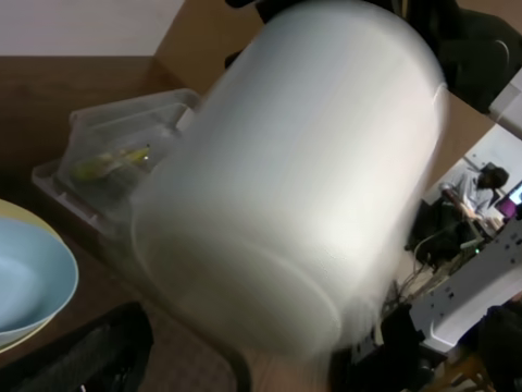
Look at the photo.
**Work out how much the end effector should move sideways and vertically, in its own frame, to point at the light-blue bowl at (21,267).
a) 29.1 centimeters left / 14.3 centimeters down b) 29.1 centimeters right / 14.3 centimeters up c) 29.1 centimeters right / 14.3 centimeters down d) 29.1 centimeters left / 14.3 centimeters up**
a) 29.1 centimeters left / 14.3 centimeters down

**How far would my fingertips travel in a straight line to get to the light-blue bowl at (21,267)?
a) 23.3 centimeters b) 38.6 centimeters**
b) 38.6 centimeters

